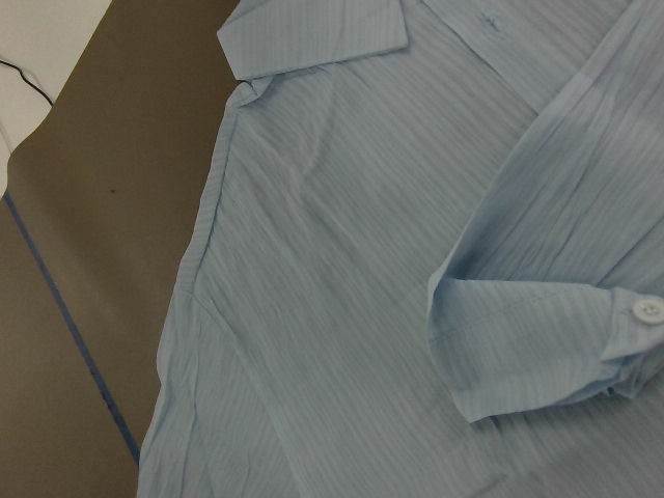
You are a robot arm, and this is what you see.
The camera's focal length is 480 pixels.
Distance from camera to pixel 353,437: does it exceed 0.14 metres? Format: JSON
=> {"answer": true}
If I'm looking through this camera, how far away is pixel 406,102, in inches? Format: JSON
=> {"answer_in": 10.6}
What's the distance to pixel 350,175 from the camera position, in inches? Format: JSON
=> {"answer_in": 11.3}
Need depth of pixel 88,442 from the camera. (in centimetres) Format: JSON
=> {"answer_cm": 41.5}
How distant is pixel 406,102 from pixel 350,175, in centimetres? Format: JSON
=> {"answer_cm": 5.3}
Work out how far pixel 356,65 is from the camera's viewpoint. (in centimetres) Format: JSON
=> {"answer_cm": 28.5}
